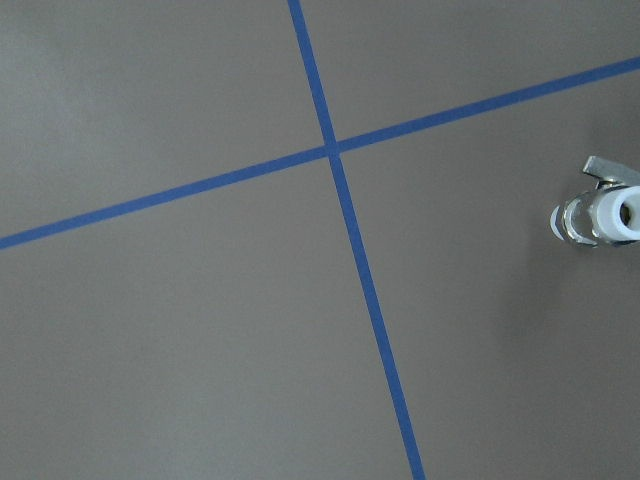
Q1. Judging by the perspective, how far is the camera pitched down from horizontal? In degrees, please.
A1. 85

